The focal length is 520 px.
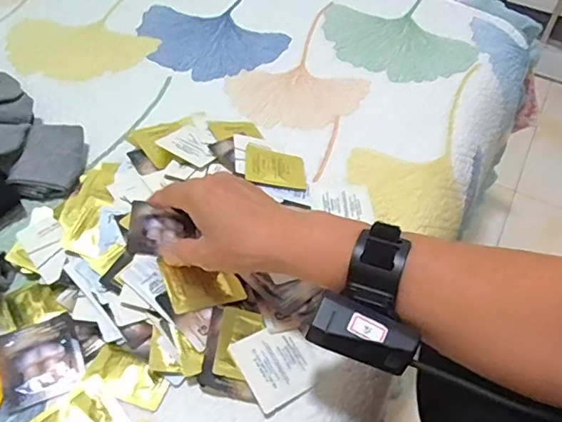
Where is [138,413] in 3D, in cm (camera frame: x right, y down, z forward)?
(-10.7, 15.2, 38.8)

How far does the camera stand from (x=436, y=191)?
567 millimetres

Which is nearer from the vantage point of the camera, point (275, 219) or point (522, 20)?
point (275, 219)

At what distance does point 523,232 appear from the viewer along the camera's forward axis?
1213mm

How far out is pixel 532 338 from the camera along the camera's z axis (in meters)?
0.32

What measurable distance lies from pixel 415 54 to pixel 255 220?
43.8 cm

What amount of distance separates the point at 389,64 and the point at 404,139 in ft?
0.47

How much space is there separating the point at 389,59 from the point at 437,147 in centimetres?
16.4

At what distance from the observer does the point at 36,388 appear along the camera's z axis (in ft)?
1.30

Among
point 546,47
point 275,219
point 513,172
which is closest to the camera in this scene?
point 275,219

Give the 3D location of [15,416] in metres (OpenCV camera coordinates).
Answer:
(-0.198, 0.154, 0.385)

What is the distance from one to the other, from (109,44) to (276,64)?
0.780 feet

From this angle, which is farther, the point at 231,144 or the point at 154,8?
the point at 154,8

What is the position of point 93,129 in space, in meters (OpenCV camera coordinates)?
(-0.217, -0.094, 0.596)

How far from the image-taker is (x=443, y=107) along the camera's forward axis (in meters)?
0.65

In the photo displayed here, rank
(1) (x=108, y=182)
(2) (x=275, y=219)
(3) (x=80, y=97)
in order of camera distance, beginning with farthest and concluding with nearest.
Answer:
1. (3) (x=80, y=97)
2. (1) (x=108, y=182)
3. (2) (x=275, y=219)

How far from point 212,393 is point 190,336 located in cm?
4.7

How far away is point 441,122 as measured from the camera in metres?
0.63

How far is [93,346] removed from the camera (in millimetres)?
423

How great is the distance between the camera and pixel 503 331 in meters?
0.32

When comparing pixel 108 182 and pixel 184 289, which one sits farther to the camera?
pixel 108 182

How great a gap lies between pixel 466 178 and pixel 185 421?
1.365ft

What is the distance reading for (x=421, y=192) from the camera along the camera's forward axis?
1.802 feet
